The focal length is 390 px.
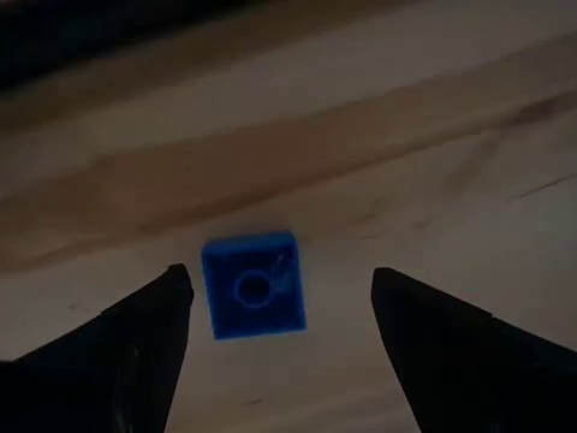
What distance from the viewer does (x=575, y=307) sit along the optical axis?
0.531ft

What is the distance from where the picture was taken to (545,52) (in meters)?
0.145

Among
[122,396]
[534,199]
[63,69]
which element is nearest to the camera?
[122,396]

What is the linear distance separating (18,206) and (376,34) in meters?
0.147

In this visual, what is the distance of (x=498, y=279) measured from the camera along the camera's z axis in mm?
158

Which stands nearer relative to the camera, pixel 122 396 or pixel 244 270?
pixel 122 396

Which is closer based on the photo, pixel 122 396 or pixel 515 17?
pixel 122 396

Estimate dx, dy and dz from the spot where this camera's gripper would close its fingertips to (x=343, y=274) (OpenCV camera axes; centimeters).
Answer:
(2.1, 0.2, 4.3)

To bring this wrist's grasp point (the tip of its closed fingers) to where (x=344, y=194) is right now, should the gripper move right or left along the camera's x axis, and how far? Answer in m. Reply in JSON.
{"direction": "right", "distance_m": 0.021}

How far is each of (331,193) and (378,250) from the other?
0.029 meters

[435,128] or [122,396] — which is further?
[435,128]

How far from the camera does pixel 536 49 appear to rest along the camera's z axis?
0.145 meters

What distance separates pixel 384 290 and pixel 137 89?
0.107 metres

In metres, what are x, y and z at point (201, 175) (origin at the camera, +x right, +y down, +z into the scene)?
(-0.033, -0.015, 0.143)

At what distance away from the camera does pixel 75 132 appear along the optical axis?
0.137m

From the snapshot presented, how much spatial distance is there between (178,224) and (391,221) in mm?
80

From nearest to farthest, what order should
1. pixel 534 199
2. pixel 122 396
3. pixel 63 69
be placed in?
pixel 122 396 → pixel 63 69 → pixel 534 199

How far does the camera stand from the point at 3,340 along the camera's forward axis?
0.147 metres

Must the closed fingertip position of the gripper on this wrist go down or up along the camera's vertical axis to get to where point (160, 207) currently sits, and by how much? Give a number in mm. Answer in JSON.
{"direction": "up", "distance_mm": 24}

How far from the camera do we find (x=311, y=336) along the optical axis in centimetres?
15.6

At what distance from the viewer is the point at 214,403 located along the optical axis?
15.8 centimetres

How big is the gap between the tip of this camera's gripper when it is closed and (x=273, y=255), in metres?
0.025

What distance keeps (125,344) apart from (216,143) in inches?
3.69

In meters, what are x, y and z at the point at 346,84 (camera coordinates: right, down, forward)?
(0.020, -0.047, 0.141)

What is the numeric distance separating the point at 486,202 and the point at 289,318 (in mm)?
85

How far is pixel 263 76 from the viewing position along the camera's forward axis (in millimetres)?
139

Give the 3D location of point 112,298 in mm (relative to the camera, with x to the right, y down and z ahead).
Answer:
(-70, 33, 148)
